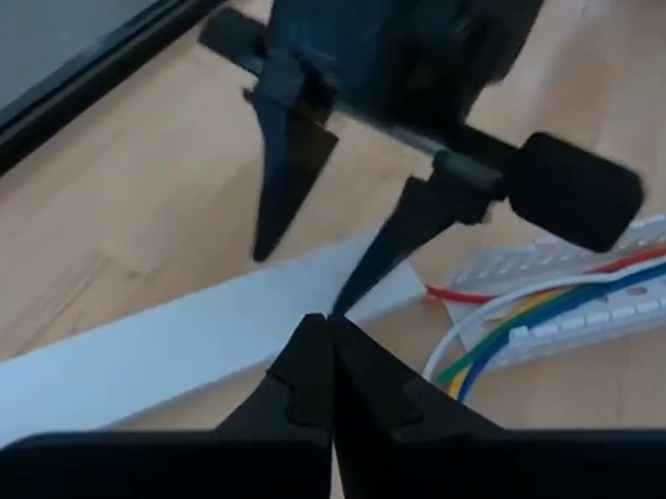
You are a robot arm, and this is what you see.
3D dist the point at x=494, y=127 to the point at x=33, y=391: 35cm
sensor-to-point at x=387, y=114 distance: 18cm
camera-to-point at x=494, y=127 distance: 37cm
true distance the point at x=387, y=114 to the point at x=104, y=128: 22cm
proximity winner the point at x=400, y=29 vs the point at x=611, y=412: the point at x=400, y=29
